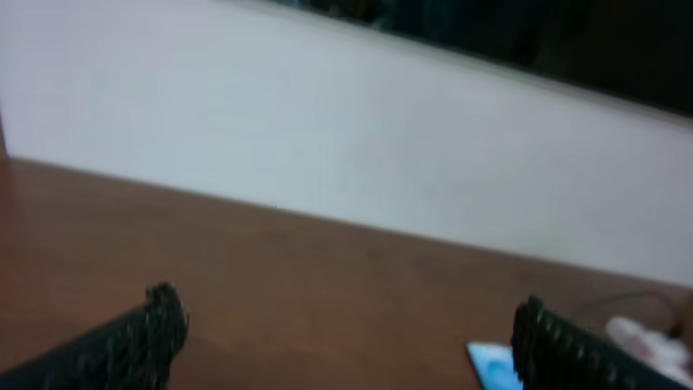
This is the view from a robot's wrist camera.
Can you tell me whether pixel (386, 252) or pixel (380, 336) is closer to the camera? pixel (380, 336)
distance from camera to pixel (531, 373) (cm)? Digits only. 9.1
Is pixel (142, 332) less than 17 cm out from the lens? yes
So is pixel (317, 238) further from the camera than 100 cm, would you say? no
